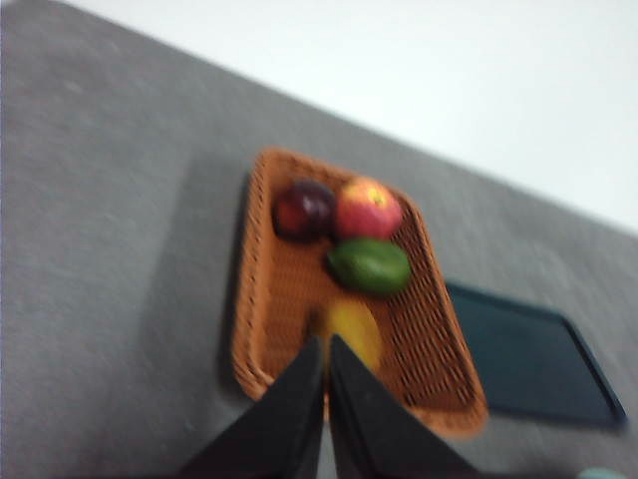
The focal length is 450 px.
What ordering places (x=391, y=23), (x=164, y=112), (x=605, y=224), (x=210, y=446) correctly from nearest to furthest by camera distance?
1. (x=210, y=446)
2. (x=164, y=112)
3. (x=391, y=23)
4. (x=605, y=224)

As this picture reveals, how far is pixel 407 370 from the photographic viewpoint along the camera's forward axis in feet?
1.294

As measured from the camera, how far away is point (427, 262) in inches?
17.65

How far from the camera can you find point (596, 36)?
2.345 feet

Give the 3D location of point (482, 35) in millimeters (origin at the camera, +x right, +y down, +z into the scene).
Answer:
(241, -316, 703)

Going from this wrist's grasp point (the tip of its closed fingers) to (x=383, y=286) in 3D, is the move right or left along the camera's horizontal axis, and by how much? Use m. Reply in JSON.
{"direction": "right", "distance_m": 0.052}

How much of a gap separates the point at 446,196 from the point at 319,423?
65.3 cm

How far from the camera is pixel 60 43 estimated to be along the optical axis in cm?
55.4

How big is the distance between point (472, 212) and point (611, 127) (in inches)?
13.79

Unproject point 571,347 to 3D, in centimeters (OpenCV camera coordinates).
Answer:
(30.2, 13.3, 56.2)

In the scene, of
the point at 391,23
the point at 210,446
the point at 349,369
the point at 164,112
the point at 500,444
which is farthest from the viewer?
the point at 391,23

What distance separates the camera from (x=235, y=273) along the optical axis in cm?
40.9

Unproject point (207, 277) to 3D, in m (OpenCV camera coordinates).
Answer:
(-0.103, 0.033, 0.393)

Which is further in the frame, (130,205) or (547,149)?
(547,149)

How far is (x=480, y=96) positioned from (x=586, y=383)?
0.483 meters

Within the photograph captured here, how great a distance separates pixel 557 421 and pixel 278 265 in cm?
32.1

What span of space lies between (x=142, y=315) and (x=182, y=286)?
0.043m

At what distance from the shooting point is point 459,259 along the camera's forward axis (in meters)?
0.598

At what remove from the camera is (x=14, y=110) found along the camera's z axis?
1.427 ft

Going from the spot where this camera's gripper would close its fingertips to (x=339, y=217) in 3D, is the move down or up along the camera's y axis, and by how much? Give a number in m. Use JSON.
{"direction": "up", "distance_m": 0.053}

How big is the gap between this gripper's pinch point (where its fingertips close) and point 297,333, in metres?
0.261

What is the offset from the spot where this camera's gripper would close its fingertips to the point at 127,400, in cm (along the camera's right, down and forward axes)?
(-13.0, 7.4, 17.1)

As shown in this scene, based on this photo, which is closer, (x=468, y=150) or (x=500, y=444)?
(x=500, y=444)

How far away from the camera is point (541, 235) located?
2.553 ft

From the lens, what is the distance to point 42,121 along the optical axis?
1.451ft

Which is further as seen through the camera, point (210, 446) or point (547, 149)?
point (547, 149)

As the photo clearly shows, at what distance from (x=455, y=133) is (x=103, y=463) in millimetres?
742
